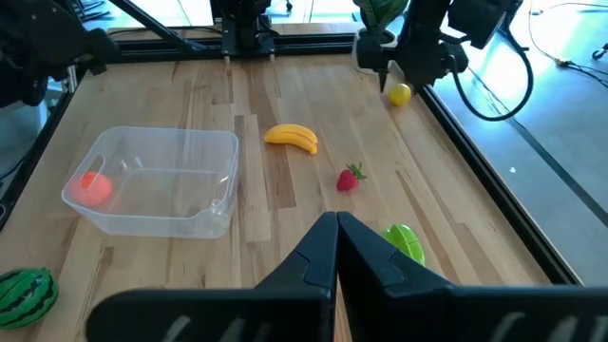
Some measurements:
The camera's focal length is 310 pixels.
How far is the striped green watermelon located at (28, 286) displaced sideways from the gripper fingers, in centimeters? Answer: left: 29.9 centimeters
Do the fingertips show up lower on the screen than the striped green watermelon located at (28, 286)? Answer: no
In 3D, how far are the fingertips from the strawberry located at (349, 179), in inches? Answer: 14.9 inches
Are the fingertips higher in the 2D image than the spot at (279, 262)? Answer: yes
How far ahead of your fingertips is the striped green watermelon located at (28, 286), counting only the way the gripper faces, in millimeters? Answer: 159 millimeters
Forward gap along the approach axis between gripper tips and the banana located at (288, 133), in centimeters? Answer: 43.0 centimeters
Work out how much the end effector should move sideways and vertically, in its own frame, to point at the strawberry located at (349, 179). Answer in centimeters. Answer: right: 5.4 centimeters, down: 12.4 centimeters
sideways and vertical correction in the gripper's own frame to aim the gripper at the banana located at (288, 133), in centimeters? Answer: left: 4.5 centimeters, down: 7.0 centimeters
